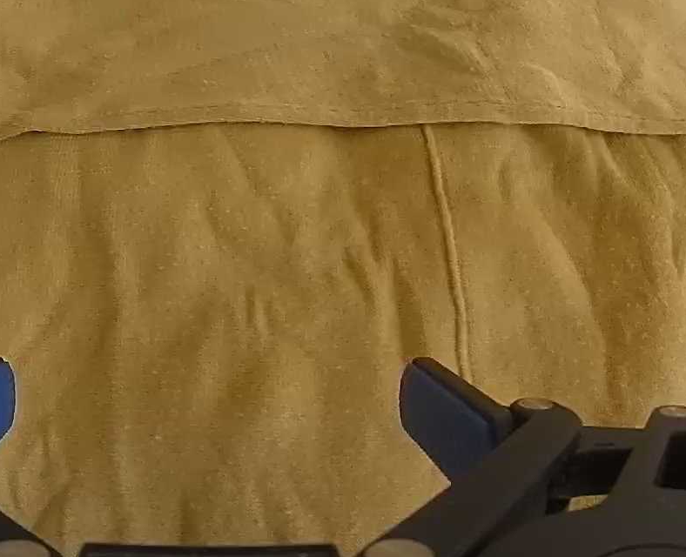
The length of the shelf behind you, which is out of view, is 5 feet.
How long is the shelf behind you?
5 feet.

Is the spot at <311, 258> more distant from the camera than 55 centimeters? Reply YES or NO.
NO

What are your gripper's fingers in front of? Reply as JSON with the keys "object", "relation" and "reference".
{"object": "gripper fingers", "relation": "in front of", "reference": "yellowish-brown fabric"}

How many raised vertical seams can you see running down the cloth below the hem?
There is one raised vertical seam.

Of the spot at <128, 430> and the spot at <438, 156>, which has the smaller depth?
spot at <128, 430>

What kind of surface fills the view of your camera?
A wrinkled, mustard-coloured cloth fills the view.

